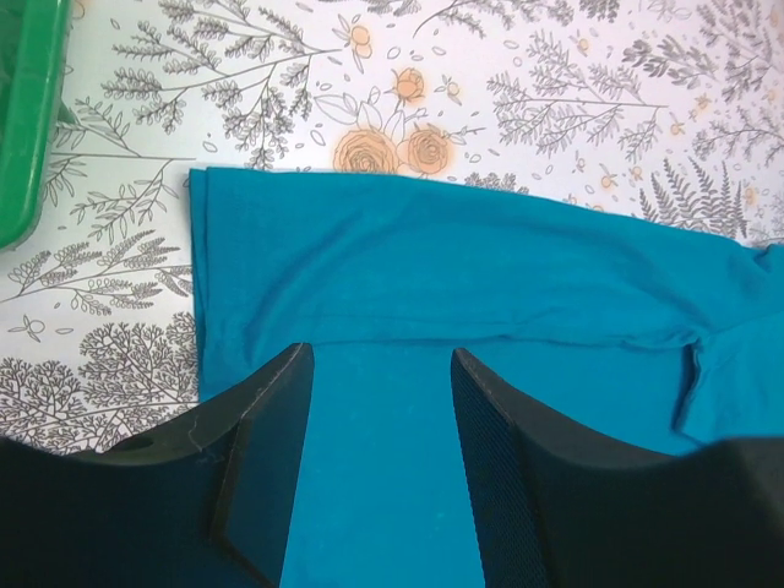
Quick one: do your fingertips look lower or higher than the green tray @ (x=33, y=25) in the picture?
lower
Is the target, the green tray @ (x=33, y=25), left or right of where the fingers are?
left
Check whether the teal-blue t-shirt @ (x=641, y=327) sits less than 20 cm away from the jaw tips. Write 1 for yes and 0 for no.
0
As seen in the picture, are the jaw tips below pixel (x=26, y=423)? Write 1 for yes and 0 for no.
0
